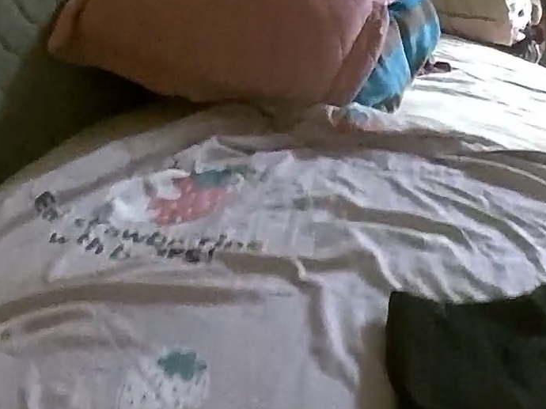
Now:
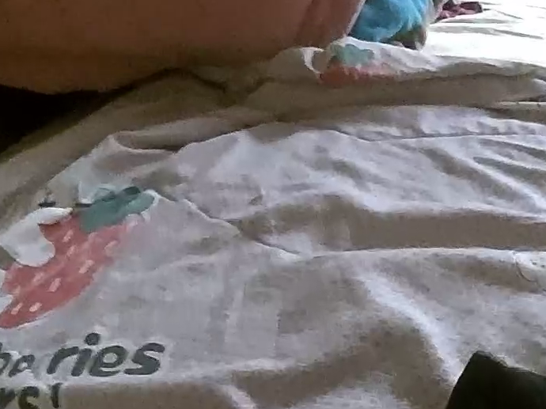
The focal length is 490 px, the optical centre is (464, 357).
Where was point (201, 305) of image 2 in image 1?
[279, 231]
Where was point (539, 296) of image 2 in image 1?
[429, 252]
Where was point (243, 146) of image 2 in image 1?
[290, 160]
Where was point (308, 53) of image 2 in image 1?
[330, 109]
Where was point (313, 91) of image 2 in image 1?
[329, 132]
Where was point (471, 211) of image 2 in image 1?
[407, 212]
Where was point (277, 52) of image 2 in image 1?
[311, 104]
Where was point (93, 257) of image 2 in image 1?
[210, 201]
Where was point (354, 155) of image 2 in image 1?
[350, 176]
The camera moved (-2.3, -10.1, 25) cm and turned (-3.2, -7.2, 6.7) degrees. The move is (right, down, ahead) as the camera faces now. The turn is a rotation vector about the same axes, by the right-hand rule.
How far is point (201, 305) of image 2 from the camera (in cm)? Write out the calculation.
Match in image 1: (279, 231)
Lens distortion: too large to triangulate
Estimated depth ≈ 18.2 cm
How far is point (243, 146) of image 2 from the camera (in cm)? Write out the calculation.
Match in image 1: (290, 160)
Lens distortion: too large to triangulate
Estimated depth ≈ 27.0 cm
